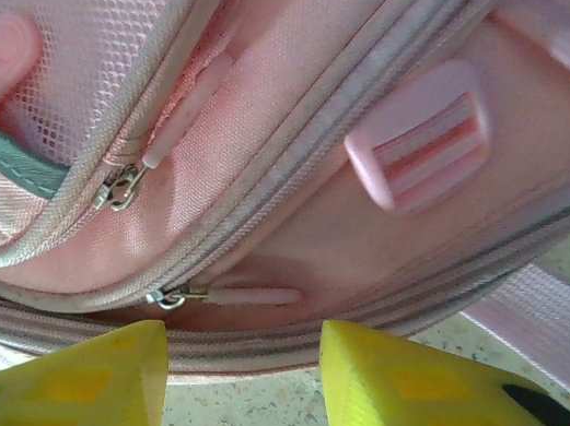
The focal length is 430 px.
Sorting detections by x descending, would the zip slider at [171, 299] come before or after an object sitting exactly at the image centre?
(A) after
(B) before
A
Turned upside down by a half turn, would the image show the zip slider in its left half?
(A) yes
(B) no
B
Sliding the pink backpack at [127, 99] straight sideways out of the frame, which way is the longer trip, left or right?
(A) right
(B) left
A
